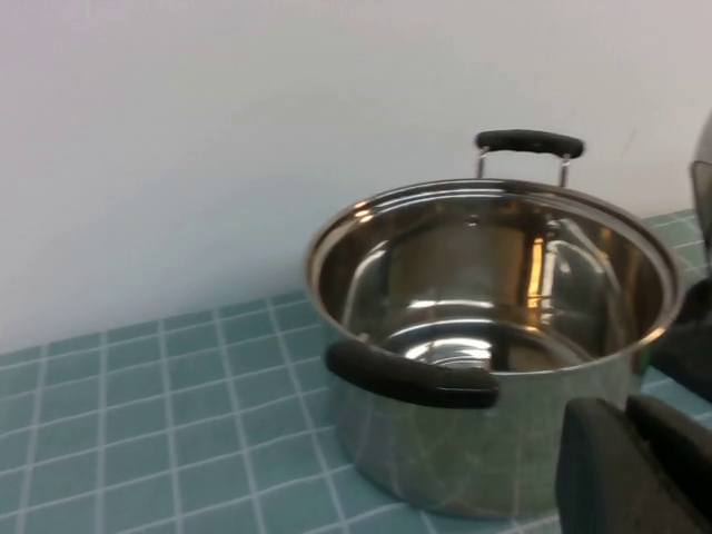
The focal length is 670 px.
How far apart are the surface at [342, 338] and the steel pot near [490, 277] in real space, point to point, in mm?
~230 millimetres
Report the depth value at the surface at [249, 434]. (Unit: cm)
~50.7 centimetres
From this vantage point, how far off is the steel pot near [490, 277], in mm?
~566 millimetres
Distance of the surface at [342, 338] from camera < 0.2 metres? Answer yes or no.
no
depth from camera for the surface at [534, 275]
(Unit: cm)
~54.7 centimetres
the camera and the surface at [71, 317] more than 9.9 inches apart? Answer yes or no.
yes
